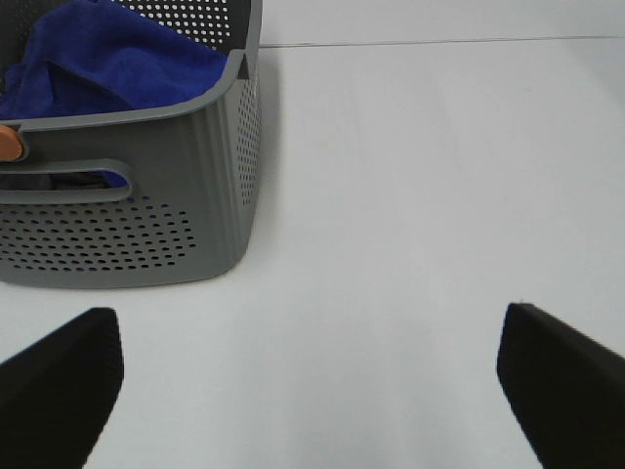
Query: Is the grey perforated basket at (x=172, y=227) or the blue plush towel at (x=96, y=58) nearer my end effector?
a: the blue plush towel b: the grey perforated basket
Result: b
